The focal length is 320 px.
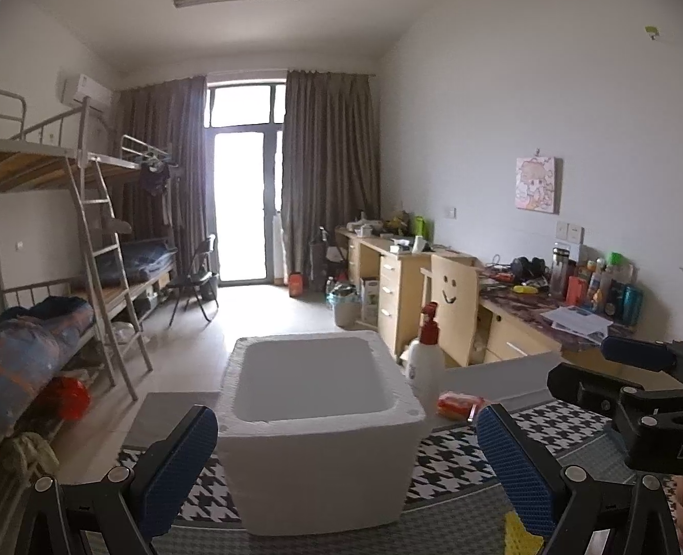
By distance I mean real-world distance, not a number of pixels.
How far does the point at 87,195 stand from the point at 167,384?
2.452 metres

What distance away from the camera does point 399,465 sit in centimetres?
23.4

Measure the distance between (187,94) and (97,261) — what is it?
87.10 inches

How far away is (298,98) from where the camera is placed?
3.402 meters

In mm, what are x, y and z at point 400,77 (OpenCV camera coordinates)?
(632, -2235, 2939)

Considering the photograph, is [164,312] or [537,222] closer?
[537,222]

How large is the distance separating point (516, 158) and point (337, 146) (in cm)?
252.2

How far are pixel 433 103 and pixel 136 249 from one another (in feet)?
10.977

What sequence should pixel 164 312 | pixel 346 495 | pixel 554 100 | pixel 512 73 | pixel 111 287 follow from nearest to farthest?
pixel 346 495
pixel 554 100
pixel 512 73
pixel 111 287
pixel 164 312

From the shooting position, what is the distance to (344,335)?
0.377 m

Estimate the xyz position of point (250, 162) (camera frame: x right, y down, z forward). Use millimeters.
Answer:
(-1124, -1456, 3625)

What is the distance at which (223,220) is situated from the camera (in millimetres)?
3692

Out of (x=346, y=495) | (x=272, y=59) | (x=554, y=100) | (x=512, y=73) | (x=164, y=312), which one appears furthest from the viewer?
(x=272, y=59)

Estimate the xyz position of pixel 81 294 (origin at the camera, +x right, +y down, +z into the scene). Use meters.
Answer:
(-2.002, 0.057, 1.815)

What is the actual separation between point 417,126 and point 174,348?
289.9cm

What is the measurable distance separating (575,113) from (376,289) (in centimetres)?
205.4

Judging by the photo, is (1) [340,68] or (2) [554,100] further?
(1) [340,68]

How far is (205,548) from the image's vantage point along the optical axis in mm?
213

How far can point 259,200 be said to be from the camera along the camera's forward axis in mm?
3754

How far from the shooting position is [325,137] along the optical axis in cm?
360.2

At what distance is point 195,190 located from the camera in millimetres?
3333

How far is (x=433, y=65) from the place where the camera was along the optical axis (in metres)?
2.259

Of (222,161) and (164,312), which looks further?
(222,161)
